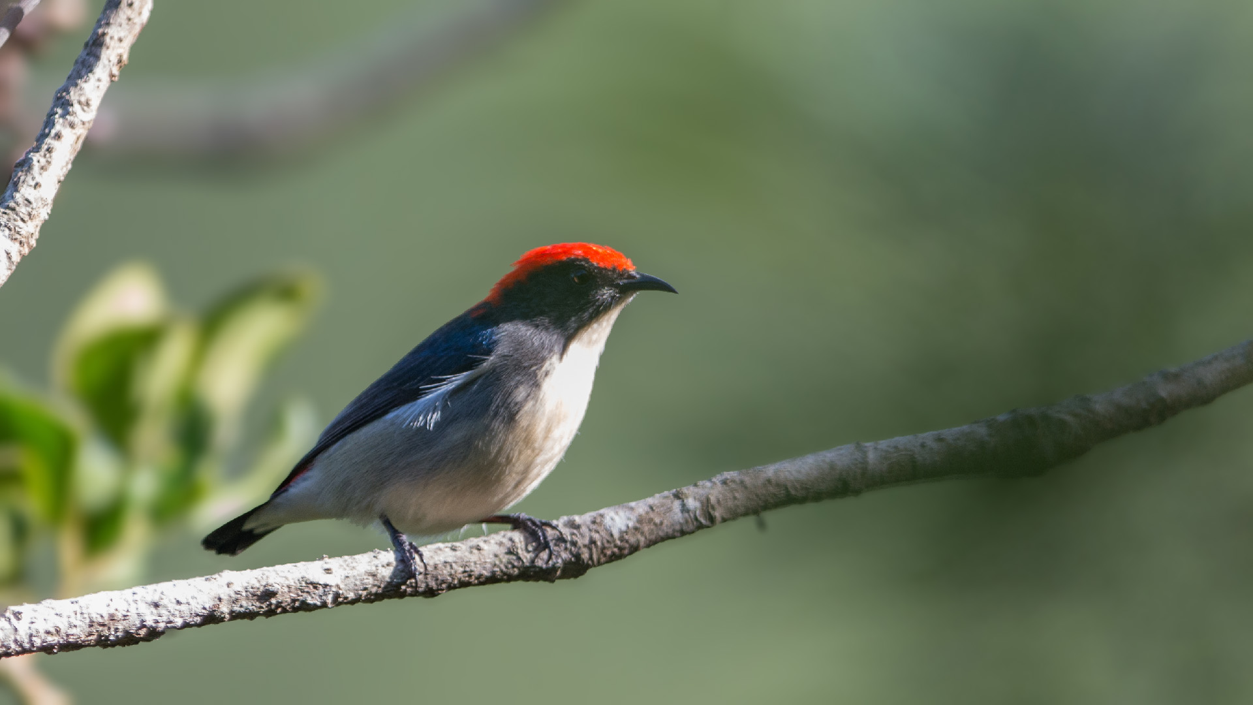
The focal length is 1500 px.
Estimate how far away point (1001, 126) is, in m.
0.17
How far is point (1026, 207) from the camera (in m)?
0.17
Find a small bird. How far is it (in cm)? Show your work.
Location: (465, 412)
Edges: (232, 555), (638, 272)
Size in pixels = √((638 - 232)² + (555 - 272)²) = 495 px
True size ≈ 8.0 cm
Distance = focal length · true size / size in pixels = 1500 · 8.0 / 495 = 24.2 cm
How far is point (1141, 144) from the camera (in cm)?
16.3
